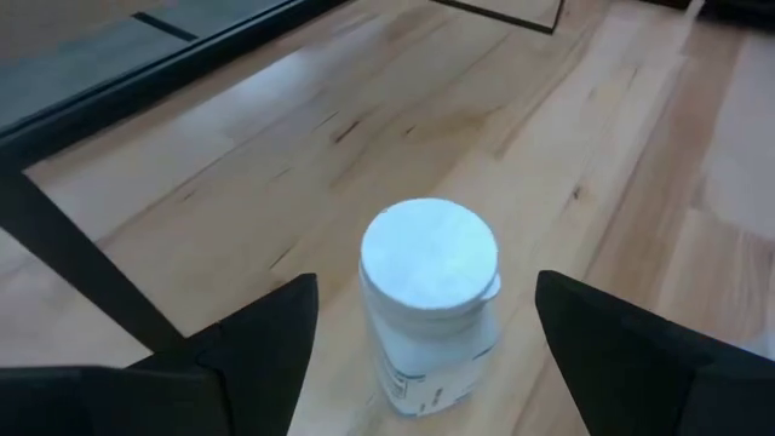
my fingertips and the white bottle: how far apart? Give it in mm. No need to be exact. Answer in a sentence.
The distance from the fingertips to the white bottle is 12 mm.
